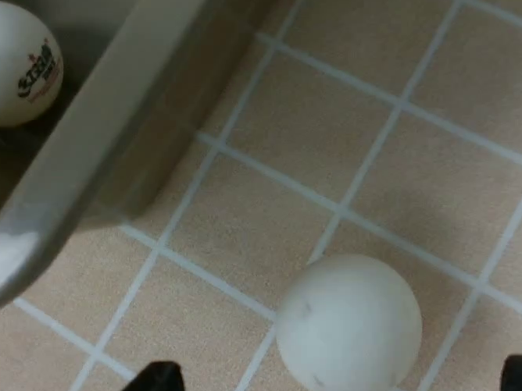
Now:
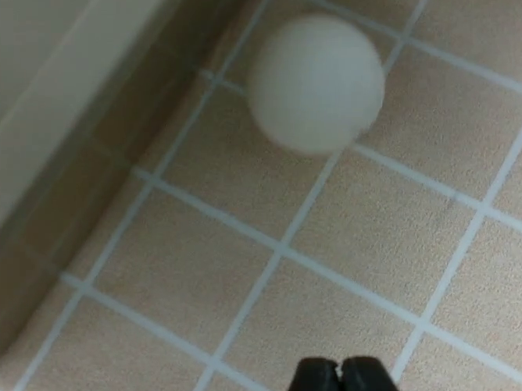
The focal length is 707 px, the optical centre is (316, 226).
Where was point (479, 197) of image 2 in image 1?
out of view
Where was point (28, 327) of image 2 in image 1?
[169, 182]
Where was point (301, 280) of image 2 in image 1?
[422, 132]
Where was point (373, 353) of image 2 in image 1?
[493, 198]
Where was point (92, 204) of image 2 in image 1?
[226, 62]
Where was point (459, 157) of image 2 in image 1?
out of view
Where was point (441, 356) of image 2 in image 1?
out of view
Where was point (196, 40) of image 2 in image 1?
out of view
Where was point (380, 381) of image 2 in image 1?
on the gripper
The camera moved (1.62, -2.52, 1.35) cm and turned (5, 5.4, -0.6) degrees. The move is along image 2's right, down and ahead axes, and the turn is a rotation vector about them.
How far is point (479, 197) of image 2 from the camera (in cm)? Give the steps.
Match in image 1: out of view, so can't triangulate
Depth by eye ≈ 20.7 cm
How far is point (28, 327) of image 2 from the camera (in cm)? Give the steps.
Match in image 1: (169, 182)
Lens distortion: small
With the camera's turn undone = (169, 182) rotated by (-5, -5.4, 0.6) degrees = (98, 242)
Parallax in y = 242 - 327 = -85 px
Pixels from centre = 242 - 226 = 16 px
Depth = (focal length · move down - pixels from centre · move ahead) / parallax = (707 · (-2.52) - 16 · 1.35) / (-85) = (-1781.64 - 21.6) / (-85) = -1803.24 / (-85) = 21.2 cm
